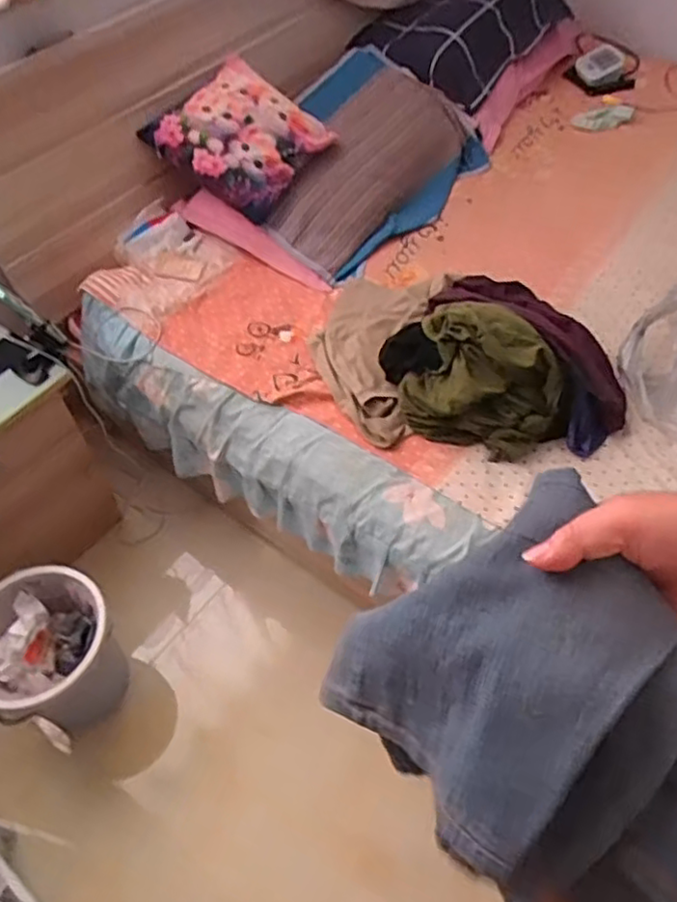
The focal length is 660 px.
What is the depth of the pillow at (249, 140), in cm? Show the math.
Edge pixels: (146, 124), (264, 218)
Actual size ≈ 32.5 cm
Size in pixels = sqrt((264 - 146)^2 + (218 - 124)^2) = 151 px
Distance = focal length * actual size / size in pixels = 660 * 32.5 / 151 = 142.1 cm
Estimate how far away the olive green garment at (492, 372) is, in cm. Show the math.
Edge pixels: (398, 386), (565, 386)
Actual size ≈ 29.9 cm
Size in pixels = 565 - 398 = 167 px
Distance = focal length * actual size / size in pixels = 660 * 29.9 / 167 = 118.2 cm
